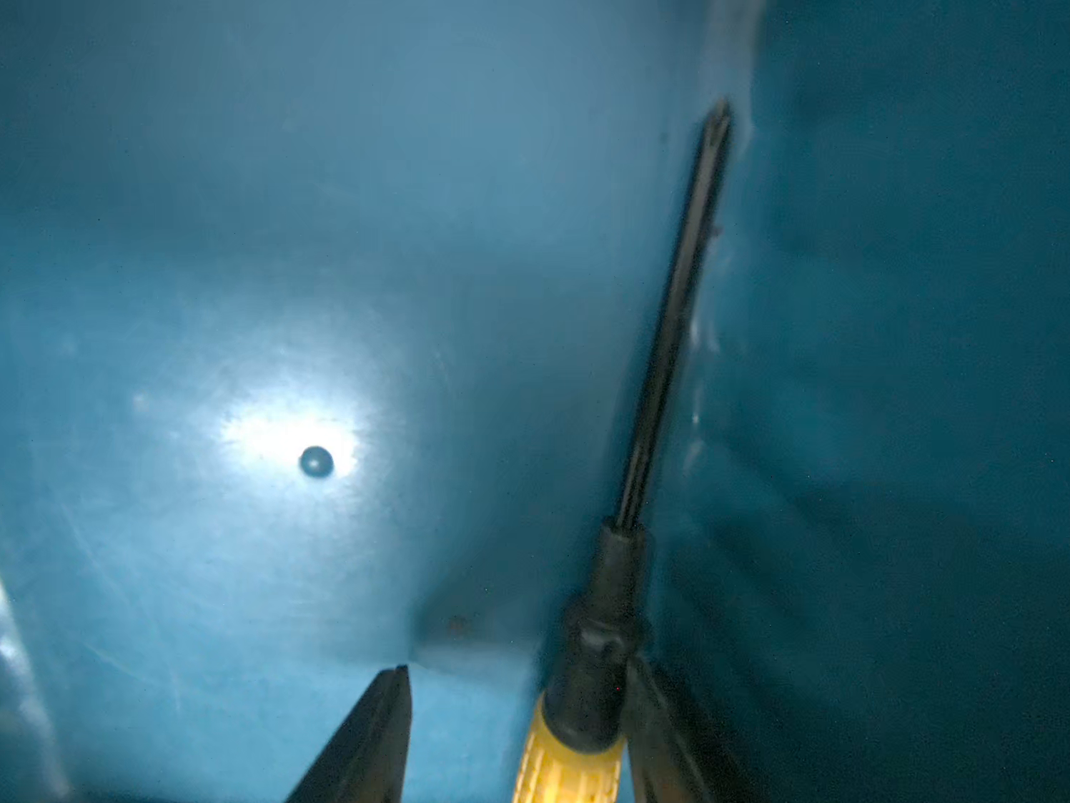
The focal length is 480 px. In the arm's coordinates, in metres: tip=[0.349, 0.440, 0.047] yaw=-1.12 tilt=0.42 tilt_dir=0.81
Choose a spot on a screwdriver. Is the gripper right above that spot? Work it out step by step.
Screwdriver: pixel (671, 334)
Where the gripper would land: (525, 655)
Error right in the image: about 0.028 m
Error up in the image: about 0.067 m
Image right, in the arm's axes = (cos(yaw), sin(yaw)) = (cos(-1.12), sin(-1.12)) = (0.436, -0.900)
Image up, in the arm's axes = (-sin(yaw), cos(yaw)) = (0.900, 0.436)
Move = error right * image right + error up * image up = 0.028 * (0.436, -0.900) + 0.067 * (0.900, 0.436) = (0.073, 0.004) m
Goal = tip + move = (0.349, 0.440) + (0.073, 0.004) = (0.422, 0.444) m
Distance to move = sqrt(0.073^2 + 0.004^2) = 0.073 m
Lined up (within 0.02 m)? 0.073 >= 0.02, so no
